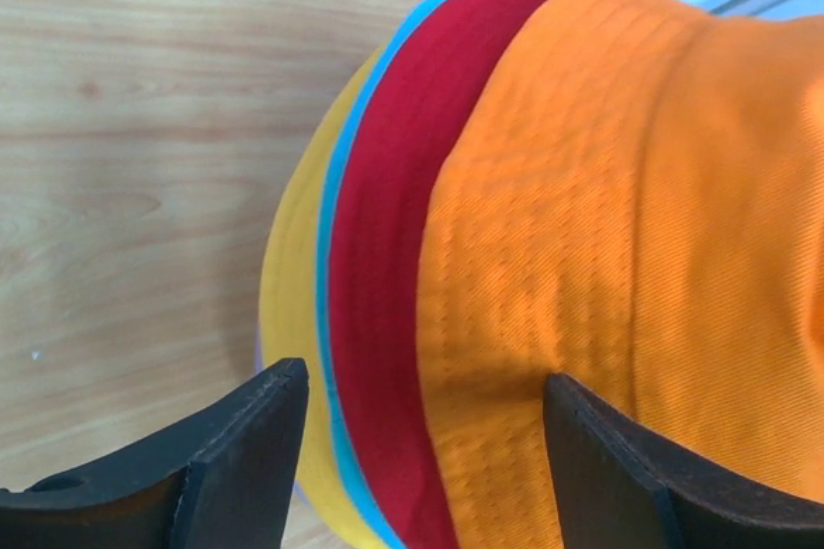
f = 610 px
L/R of the orange hat at pixel x=720, y=223 w.r.t. gripper	Right
forward gap from the gripper tips along the gripper's axis to the orange hat at pixel x=720, y=223	1.4 centimetres
